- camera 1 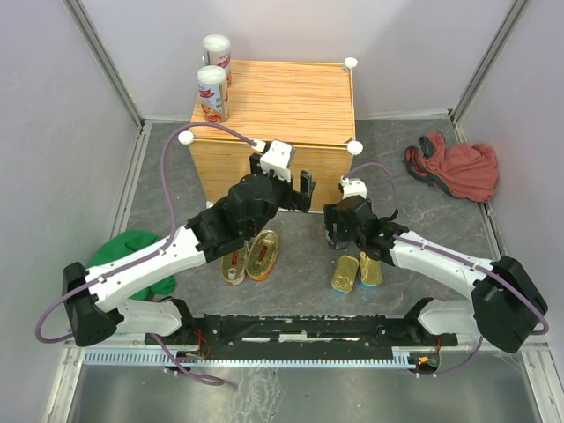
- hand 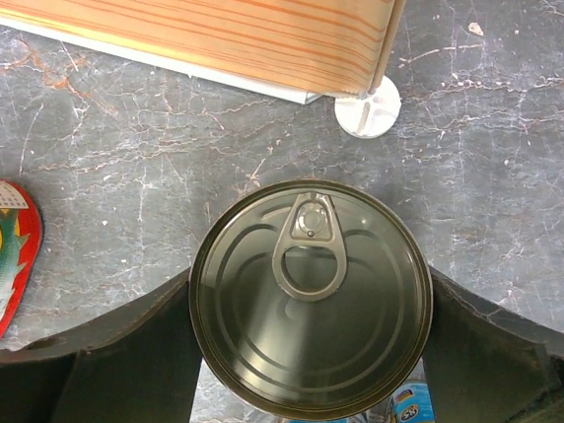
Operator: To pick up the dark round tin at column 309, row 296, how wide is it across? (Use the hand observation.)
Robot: 73 mm wide.
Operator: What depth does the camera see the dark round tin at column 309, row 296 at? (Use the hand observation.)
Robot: It's about 112 mm away.
